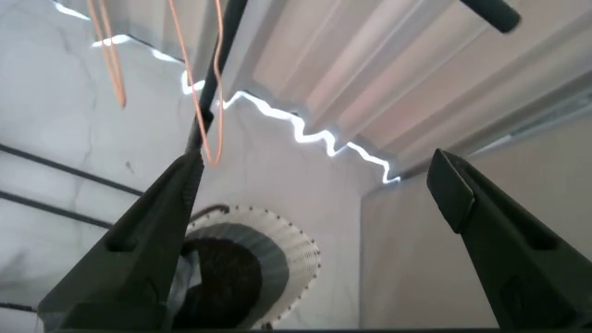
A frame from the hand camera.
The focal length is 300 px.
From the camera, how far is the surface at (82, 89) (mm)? around 1165 millimeters
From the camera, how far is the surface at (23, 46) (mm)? around 1132 millimeters
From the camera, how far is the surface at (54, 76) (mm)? around 1137 millimeters
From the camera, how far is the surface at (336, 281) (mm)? around 1319 millimeters
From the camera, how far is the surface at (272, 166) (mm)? around 1411 millimeters
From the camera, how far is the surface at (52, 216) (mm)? around 959 millimeters
